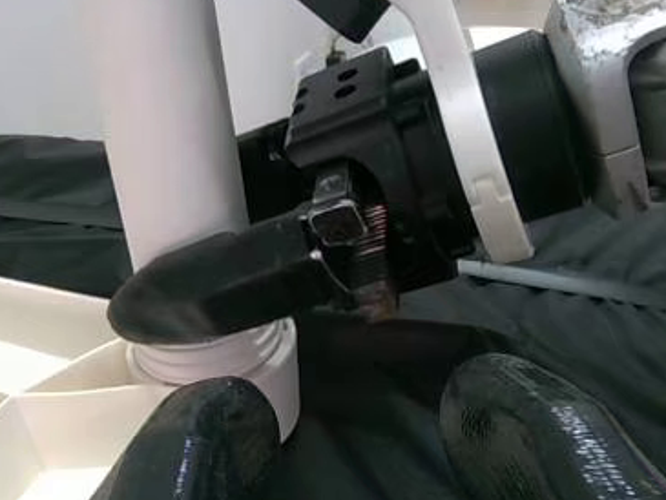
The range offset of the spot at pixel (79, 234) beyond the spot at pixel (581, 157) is 219mm.
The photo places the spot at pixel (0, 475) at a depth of 202mm.
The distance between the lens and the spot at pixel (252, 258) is 178mm.
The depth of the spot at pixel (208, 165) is 191mm.
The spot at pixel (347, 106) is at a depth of 183mm.
